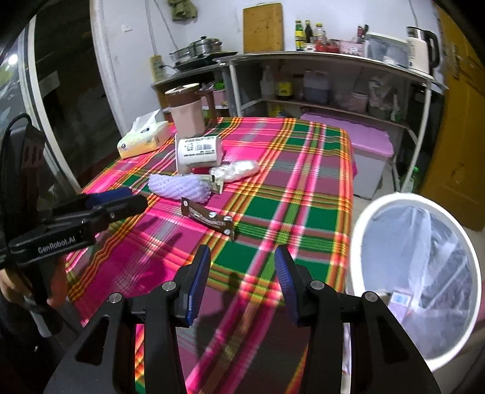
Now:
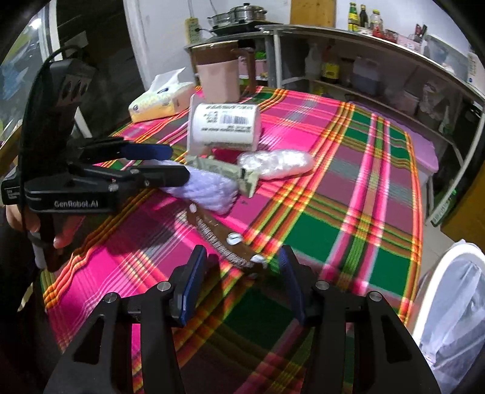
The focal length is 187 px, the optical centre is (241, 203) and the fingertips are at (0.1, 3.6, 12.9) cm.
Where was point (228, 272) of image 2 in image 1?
[212, 235]
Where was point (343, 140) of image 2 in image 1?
[284, 147]
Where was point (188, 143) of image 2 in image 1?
[177, 165]
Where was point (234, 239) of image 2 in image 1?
[212, 214]
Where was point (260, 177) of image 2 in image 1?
[225, 180]
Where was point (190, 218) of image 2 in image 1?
[184, 210]
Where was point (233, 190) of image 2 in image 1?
[209, 190]
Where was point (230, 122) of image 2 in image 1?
[201, 148]
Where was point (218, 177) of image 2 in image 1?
[198, 181]
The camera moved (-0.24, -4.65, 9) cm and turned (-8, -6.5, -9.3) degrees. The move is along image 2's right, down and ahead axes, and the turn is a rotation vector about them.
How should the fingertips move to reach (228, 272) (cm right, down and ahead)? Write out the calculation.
Same point in image 1: (212, 235)
Lens distortion: small
Without the rotation = (212, 235) rotated by (8, 6.5, 9.3) degrees = (231, 205)
Shift in y = 205 − 272 = -67 px
Pixels from centre = 205 − 203 = 2 px
Depth = (focal length × move down − pixels from centre × move ahead) / shift = (187 × (-4.65) − 2 × 9) / (-67) = (-869.55 − 18) / (-67) = -887.55 / (-67) = 13.2 cm
Right of the camera ≈ -0.9 cm
Down from the camera ≈ 5.1 cm
Offset = (right, down, depth) − fingertips = (-0.9, 5.1, 13.2) − (0.1, 3.6, 12.9) = (-1.0, 1.5, 0.3) cm
Between the fingers? maybe
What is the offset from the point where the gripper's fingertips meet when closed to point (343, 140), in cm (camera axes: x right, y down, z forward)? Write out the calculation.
Same point in image 1: (284, 147)
Lens distortion: too large to triangulate
Depth ≈ 21.9 cm
Right of the camera ≈ 14.1 cm
Down from the camera ≈ -8.8 cm
Offset = (right, down, depth) − fingertips = (14.1, -8.8, 21.9) − (0.1, 3.6, 12.9) = (14.0, -12.4, 9.0) cm
Between the fingers? no
